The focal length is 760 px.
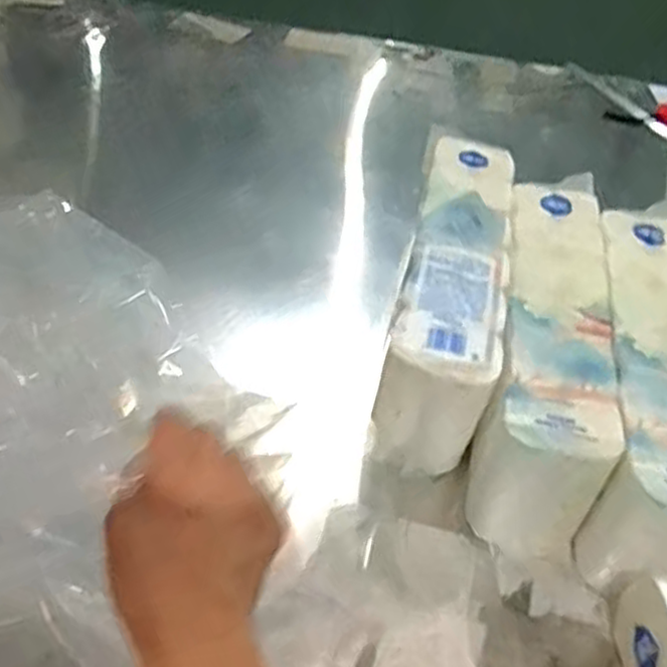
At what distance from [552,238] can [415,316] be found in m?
0.211

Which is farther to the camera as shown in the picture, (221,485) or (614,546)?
(614,546)

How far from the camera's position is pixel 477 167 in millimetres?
856

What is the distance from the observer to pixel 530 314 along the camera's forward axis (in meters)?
0.681

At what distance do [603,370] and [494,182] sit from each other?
285 millimetres

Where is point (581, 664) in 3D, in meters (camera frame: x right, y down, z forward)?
(0.190, 0.254, 0.581)

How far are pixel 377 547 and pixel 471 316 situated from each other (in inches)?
8.39

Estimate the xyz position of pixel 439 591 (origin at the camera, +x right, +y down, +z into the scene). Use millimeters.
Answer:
(86, 209, 617)

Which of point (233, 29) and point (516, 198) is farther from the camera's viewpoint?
point (233, 29)

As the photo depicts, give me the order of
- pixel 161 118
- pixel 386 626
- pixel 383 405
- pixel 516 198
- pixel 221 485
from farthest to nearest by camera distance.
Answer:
pixel 161 118
pixel 516 198
pixel 383 405
pixel 386 626
pixel 221 485

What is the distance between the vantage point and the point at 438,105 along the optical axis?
1.238m

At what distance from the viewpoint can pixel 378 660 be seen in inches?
22.42

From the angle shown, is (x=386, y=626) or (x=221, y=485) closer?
(x=221, y=485)

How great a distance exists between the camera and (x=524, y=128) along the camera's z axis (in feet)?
3.993

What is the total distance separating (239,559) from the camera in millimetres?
359

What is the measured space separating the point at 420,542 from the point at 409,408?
0.373 ft

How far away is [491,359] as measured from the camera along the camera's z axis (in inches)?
24.94

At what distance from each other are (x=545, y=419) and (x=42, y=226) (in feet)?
1.908

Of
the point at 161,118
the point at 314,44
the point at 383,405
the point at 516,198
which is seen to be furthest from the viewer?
the point at 314,44

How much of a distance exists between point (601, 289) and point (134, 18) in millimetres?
1026

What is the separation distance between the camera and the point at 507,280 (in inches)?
28.08

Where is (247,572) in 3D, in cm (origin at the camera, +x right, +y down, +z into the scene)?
(-4.1, 11.4, 36.2)

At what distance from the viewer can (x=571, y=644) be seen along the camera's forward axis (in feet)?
1.946
